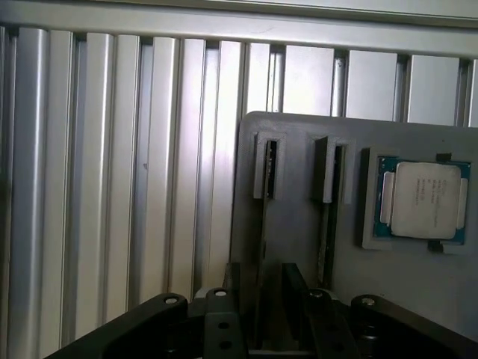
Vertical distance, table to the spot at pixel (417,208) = 0.023 meters
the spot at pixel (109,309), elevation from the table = 0.000 meters
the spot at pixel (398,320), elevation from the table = 0.097 meters
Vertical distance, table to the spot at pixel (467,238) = 0.020 meters
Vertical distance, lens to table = 0.183 meters
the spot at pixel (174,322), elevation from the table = 0.087 meters
